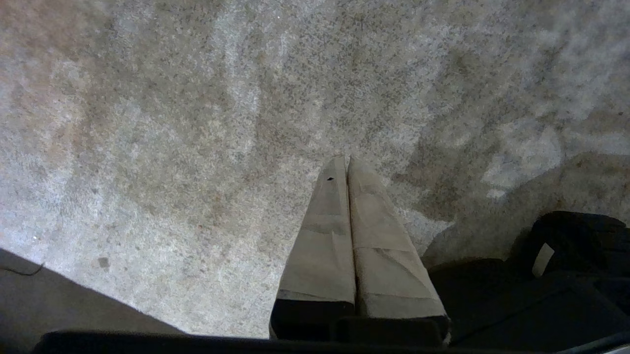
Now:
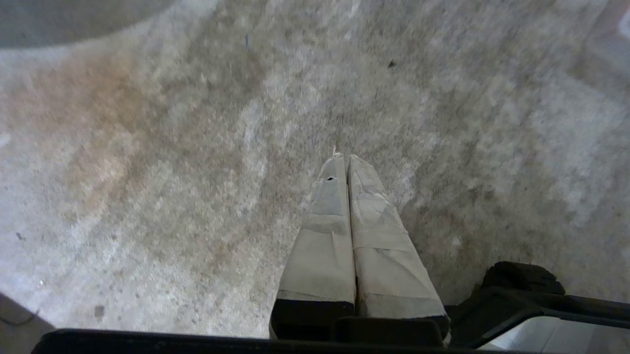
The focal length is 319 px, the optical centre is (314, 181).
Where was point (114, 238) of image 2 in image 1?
[95, 191]
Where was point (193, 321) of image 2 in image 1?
[201, 271]
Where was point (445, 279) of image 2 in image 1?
[485, 225]
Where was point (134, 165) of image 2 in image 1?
[92, 106]
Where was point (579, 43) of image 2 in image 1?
out of view
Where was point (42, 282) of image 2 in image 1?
[36, 237]
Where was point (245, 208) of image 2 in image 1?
[239, 153]
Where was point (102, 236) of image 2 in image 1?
[81, 190]
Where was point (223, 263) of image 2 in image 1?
[223, 215]
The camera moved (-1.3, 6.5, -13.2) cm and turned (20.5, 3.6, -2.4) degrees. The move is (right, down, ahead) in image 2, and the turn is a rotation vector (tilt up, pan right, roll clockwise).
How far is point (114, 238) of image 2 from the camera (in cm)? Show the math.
In image 1: (95, 191)
Lens distortion: small
Without the rotation = (95, 191) rotated by (-20.5, -3.6, 2.4) degrees = (43, 304)
Parallax in x = 43 - 114 = -71 px
Pixels from centre = 43 - 314 = -271 px
Depth = (focal length * move right - pixels from centre * move ahead) / parallax = (319 * (-1.3) - (-271) * (-13.2)) / (-71) = (-414.7 - 3577.2) / (-71) = -3991.9 / (-71) = 56.2 cm
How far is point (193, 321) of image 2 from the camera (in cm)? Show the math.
In image 1: (201, 271)
Lens distortion: small
Without the rotation = (201, 271) rotated by (-20.5, -3.6, 2.4) degrees = (146, 413)
Parallax in y = 413 - 321 = 92 px
Pixels from centre = 413 - 181 = 232 px
Depth = (focal length * move down - pixels from centre * move ahead) / parallax = (319 * 6.5 - 232 * (-13.2)) / 92 = (2073.5 - (-3062.4)) / 92 = 5135.9 / 92 = 55.8 cm
